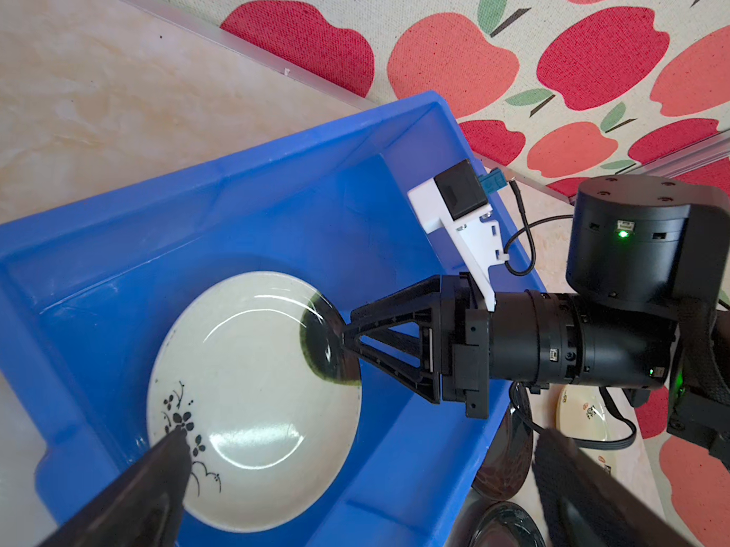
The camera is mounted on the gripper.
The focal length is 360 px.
Prompt: If you guide a person facing the camera toward the plastic bin seen at (62, 256) by clock directions, with 12 straight ahead, is it closer to 3 o'clock or 9 o'clock?
Response: 3 o'clock

Prompt: Splitting the image down the middle and listing items per half, on which half's list, right or left, does the plastic bin seen at (62, 256) appear?
Response: Left

